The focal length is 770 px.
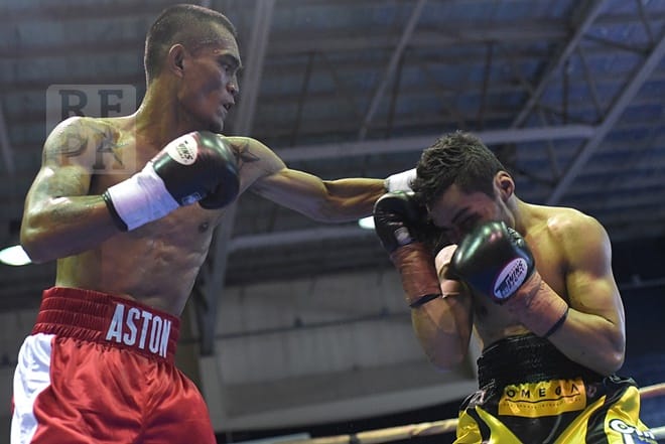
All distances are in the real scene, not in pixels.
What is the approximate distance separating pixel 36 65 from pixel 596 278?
5.96 meters

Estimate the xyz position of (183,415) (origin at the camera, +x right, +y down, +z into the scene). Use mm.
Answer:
(-347, 452, 1798)

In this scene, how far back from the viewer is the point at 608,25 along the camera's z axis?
7602 millimetres

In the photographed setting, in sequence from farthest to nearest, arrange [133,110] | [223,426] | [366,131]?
[223,426], [366,131], [133,110]

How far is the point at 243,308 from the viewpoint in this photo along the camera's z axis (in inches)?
441

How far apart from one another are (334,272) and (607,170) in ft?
13.7

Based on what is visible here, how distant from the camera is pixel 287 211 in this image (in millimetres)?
9672

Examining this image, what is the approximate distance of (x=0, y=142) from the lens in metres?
7.20

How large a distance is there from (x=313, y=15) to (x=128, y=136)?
5250 millimetres

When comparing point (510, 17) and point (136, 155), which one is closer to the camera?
point (136, 155)

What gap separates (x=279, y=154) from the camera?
7.51m

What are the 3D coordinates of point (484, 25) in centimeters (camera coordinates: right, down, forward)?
(148, -191, 750)

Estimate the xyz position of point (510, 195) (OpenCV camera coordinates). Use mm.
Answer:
(476, -70, 2061)

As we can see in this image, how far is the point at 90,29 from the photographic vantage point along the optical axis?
6.55 metres

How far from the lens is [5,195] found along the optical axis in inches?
326

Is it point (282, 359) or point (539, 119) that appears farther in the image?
point (282, 359)

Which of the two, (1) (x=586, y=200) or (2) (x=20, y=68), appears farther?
(1) (x=586, y=200)

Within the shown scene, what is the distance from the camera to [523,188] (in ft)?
32.4

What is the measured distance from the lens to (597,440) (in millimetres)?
1787

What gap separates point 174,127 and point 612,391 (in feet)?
4.32

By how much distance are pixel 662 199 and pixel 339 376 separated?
535cm

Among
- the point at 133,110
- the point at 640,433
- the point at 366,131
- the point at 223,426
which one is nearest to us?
the point at 640,433

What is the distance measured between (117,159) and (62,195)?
300 mm
